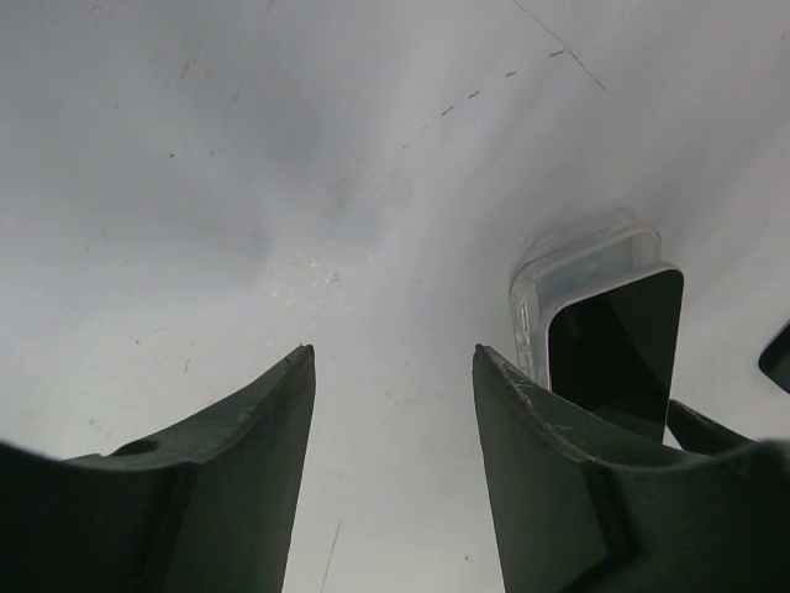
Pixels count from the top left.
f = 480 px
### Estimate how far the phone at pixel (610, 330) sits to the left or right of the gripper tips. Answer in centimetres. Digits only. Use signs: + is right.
10.4

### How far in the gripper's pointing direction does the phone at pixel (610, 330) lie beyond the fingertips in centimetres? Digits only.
4.5

